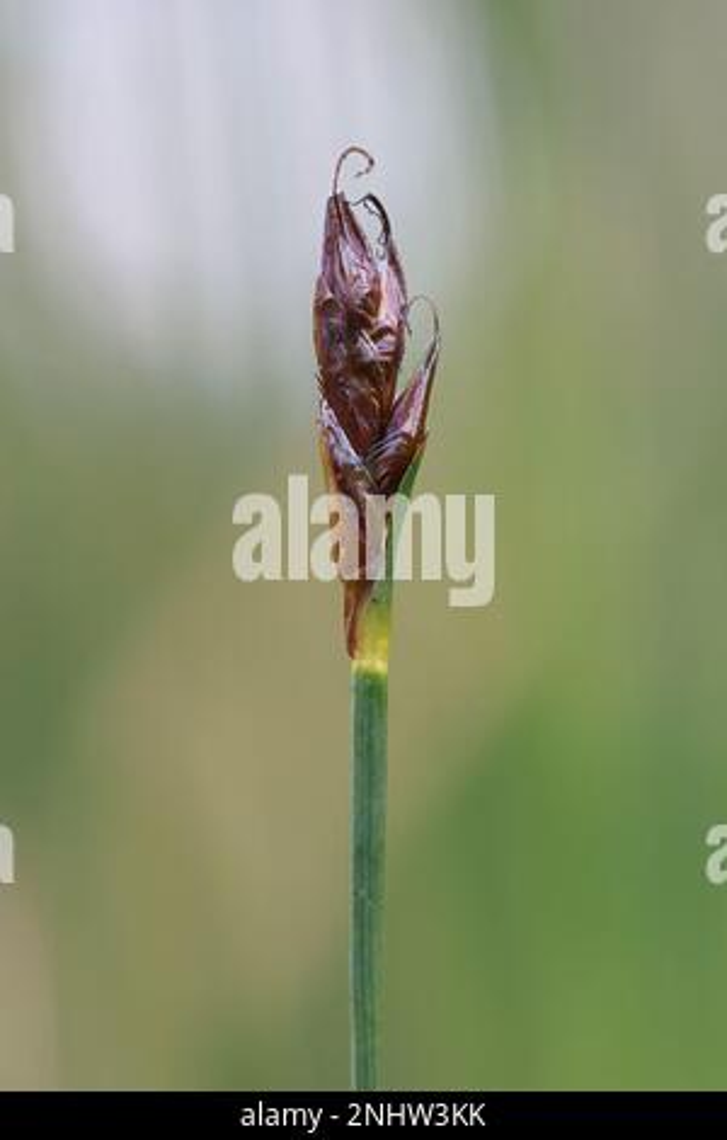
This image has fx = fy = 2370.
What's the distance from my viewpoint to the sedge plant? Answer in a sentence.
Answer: Relative to the camera, the sedge plant sits at a depth of 70 mm.
